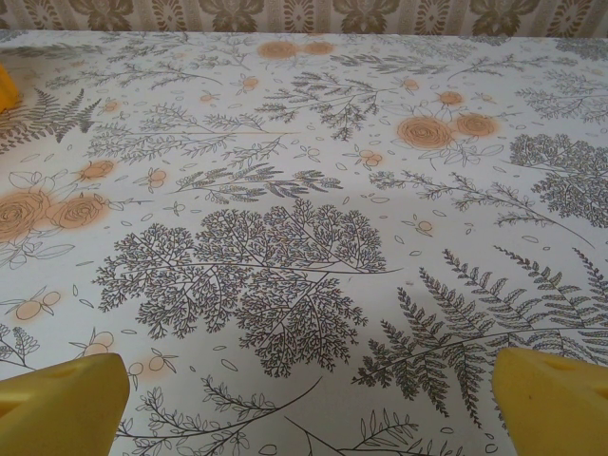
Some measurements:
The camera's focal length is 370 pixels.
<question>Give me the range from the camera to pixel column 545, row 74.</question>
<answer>Estimated at 33.0 cm.</answer>
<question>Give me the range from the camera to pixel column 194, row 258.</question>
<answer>Estimated at 20.5 cm.</answer>
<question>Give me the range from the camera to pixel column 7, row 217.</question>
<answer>Estimated at 22.7 cm.</answer>
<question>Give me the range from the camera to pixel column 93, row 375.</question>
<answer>Estimated at 8.0 cm.</answer>
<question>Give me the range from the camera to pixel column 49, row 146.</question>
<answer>Estimated at 27.1 cm.</answer>
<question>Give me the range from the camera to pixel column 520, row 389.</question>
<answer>Estimated at 8.4 cm.</answer>
